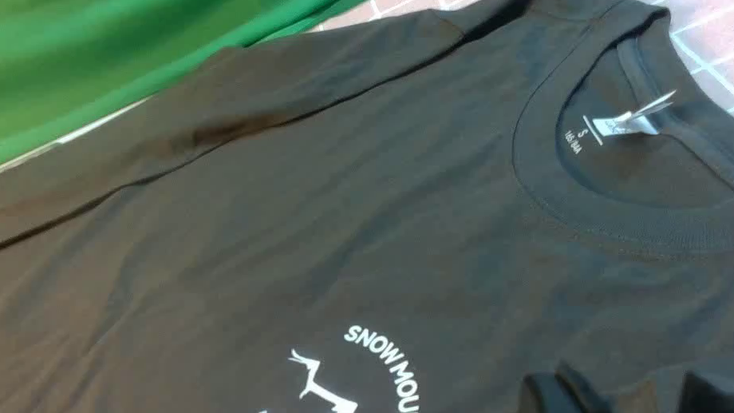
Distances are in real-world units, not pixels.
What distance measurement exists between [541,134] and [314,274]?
5.60 inches

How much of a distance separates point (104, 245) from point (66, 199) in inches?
3.81

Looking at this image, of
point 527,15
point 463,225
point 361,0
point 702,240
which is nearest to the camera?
point 702,240

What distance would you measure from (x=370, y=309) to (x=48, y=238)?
0.30 m

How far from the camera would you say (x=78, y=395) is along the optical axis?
38.4 centimetres

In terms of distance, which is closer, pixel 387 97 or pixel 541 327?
pixel 541 327

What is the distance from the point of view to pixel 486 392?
28.7 cm

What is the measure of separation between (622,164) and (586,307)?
8.5 cm

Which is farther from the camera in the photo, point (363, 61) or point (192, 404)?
point (363, 61)

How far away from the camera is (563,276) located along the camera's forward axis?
0.32 meters

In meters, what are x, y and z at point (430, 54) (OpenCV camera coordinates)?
(0.043, -0.103, 0.499)

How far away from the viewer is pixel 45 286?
48.3 centimetres

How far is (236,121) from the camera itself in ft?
1.75

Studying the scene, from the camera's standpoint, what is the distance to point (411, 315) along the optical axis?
334mm

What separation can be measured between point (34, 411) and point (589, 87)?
350 millimetres

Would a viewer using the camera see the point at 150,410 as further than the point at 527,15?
No

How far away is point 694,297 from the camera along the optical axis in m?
0.28

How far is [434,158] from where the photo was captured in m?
0.42

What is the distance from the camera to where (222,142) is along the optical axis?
53.7 cm

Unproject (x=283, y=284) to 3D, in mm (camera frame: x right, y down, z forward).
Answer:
(-45, 42, 387)

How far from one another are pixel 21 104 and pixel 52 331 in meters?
0.31

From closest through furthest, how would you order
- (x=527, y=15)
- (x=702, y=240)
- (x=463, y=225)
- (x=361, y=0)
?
(x=702, y=240)
(x=463, y=225)
(x=527, y=15)
(x=361, y=0)

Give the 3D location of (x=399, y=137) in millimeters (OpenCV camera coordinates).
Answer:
(20, -43, 446)
